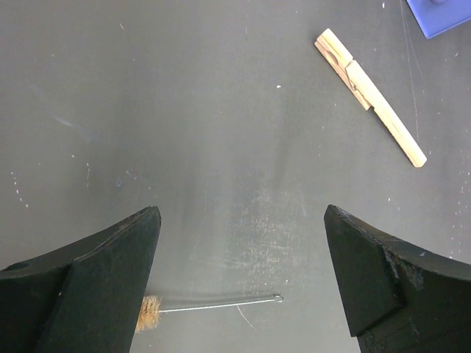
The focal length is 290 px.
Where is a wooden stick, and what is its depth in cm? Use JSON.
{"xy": [327, 43], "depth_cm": 27.2}
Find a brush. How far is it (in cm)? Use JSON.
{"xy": [149, 314], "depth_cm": 22.8}
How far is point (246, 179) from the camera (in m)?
0.262
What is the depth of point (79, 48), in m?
0.225
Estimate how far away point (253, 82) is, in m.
0.265
